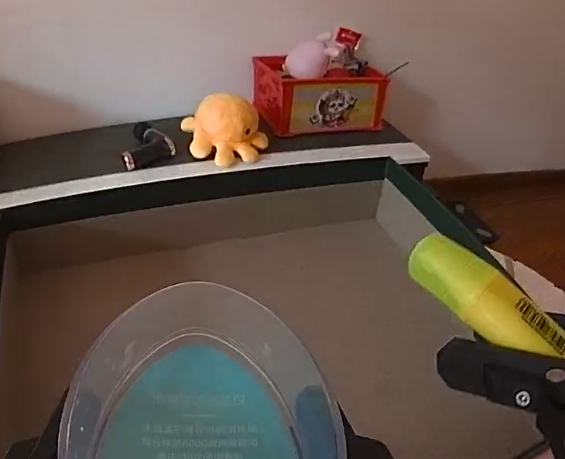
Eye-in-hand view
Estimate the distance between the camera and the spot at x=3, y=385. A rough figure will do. around 19 cm
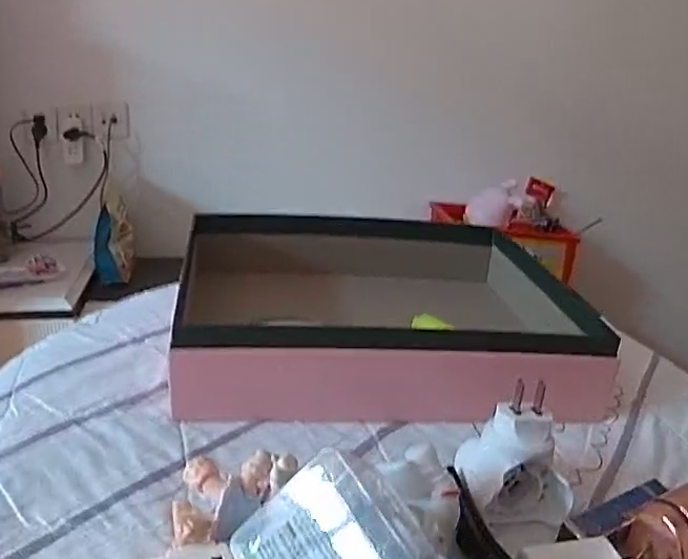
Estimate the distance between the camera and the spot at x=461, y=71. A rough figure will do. around 155 cm
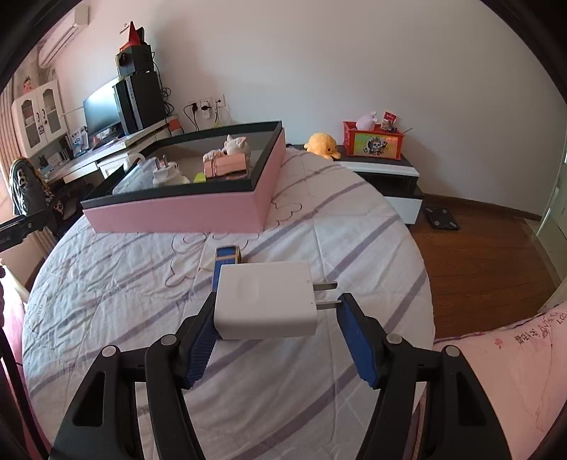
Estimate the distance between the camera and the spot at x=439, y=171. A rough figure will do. around 124 cm
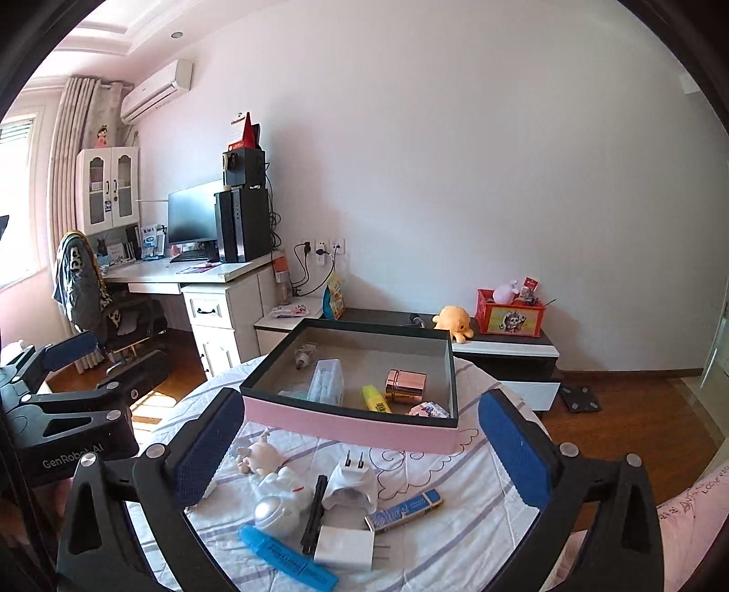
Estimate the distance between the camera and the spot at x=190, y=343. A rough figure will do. around 199 cm
